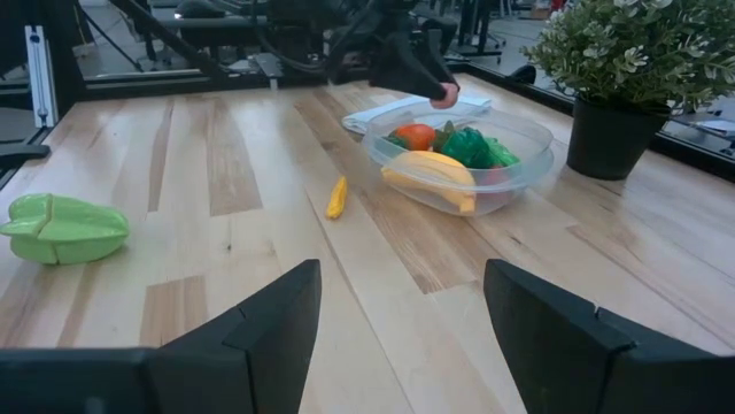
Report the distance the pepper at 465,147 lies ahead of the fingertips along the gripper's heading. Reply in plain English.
0.262 m in the pointing direction.
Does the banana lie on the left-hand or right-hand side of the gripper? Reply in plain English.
Confirmed: right.
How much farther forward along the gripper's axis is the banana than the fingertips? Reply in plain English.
Roughly 0.209 m ahead of the tips.
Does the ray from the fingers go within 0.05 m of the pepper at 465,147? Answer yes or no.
no
